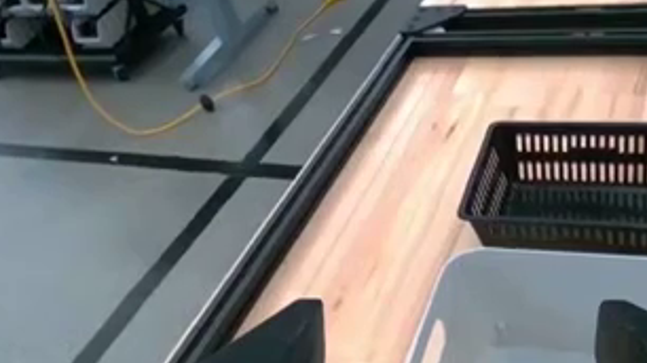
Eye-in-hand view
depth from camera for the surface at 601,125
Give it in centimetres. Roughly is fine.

Around 48 centimetres.

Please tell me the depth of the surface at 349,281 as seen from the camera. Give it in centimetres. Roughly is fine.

Around 51 centimetres.

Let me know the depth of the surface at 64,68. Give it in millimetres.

Around 3152 millimetres.

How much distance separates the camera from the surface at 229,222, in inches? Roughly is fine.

Around 81 inches.

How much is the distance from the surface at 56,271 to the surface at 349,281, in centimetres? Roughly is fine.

Around 178 centimetres.

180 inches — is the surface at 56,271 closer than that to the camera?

Yes.

